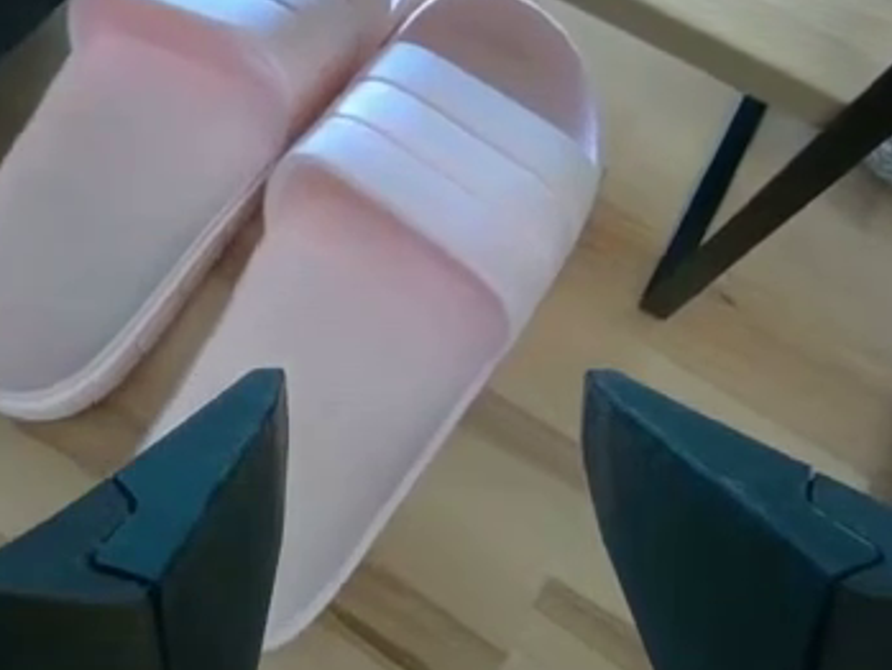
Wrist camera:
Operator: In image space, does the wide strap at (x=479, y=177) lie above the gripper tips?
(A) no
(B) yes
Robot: (B) yes
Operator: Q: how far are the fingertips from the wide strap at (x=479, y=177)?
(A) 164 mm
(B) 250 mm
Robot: (A) 164 mm
